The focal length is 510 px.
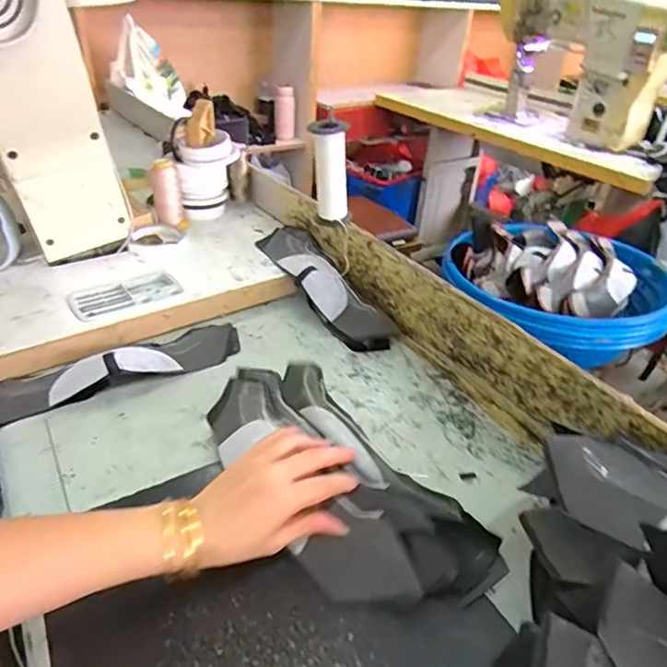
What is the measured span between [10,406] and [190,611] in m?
0.342

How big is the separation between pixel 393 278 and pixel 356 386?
0.178 metres

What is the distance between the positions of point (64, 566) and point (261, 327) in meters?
0.450

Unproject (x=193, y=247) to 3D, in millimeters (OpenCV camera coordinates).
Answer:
(-228, -140, 829)

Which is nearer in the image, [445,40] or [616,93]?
[616,93]

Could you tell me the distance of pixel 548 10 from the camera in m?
1.478

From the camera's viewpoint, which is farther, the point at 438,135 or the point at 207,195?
the point at 438,135

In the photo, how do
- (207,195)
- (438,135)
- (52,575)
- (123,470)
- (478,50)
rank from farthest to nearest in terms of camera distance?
(478,50) > (438,135) > (207,195) > (123,470) > (52,575)

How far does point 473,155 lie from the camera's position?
2.097 metres

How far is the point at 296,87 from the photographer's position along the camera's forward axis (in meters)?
2.137

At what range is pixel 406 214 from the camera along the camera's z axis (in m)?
2.148

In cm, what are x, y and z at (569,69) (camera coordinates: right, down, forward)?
(111.4, -124.4, 241.2)

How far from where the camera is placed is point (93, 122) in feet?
2.215

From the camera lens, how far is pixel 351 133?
2.048 m

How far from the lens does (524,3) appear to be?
4.976ft

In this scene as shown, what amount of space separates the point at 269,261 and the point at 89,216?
0.268 metres

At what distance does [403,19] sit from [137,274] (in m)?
1.817

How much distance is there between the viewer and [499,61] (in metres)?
2.294

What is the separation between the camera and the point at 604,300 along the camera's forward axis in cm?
112.2

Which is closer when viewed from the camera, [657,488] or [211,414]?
[657,488]

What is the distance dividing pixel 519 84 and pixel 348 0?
25.06 inches

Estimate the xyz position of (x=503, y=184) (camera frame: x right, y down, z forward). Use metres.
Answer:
(0.899, -0.787, 2.707)

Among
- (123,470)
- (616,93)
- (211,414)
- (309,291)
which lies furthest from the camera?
(616,93)
